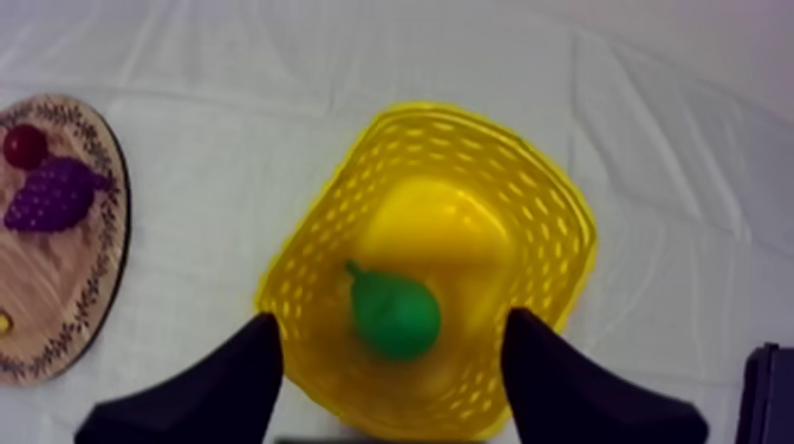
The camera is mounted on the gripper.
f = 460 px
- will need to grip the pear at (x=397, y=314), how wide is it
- 0.069 m.
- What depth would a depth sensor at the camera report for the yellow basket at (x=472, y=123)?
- 0.301 m.
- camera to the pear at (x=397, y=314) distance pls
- 0.330 m.
